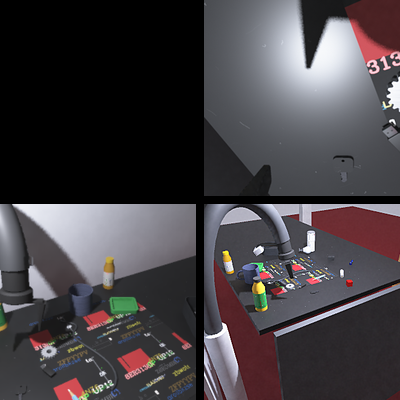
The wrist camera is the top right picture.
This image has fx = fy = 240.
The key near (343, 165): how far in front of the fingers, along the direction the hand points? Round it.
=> Approximately 12 cm.
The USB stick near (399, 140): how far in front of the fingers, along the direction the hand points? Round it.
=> Approximately 10 cm.
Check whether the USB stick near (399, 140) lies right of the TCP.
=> Yes.
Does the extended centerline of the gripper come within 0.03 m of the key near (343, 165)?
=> No.
